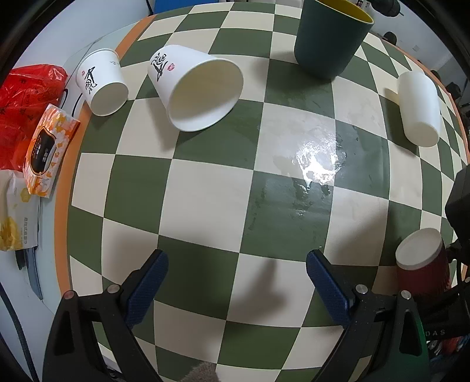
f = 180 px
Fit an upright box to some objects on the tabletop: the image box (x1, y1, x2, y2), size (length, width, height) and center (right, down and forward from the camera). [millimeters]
white paper cup: [148, 45, 243, 132], [85, 72, 72], [-40, -109, 143] mm

